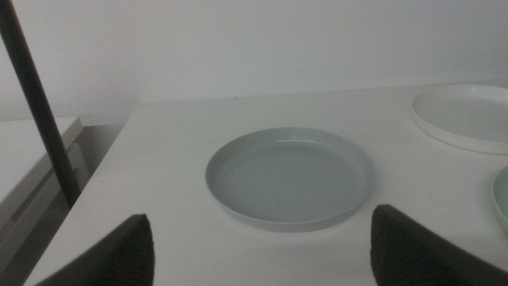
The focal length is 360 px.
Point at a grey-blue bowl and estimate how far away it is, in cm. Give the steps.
Location: (290, 176)
Edge pixels: (205, 179), (374, 179)
Size in pixels = 374 - 205 = 169 px
True size: about 18.0 cm
Distance from the camera = focal length * true size / size in pixels = 360 * 18.0 / 169 = 38.3 cm
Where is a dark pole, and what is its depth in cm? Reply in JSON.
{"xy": [36, 103], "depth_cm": 39.7}
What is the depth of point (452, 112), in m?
0.524
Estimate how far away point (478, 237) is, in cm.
31.0
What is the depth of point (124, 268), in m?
0.093
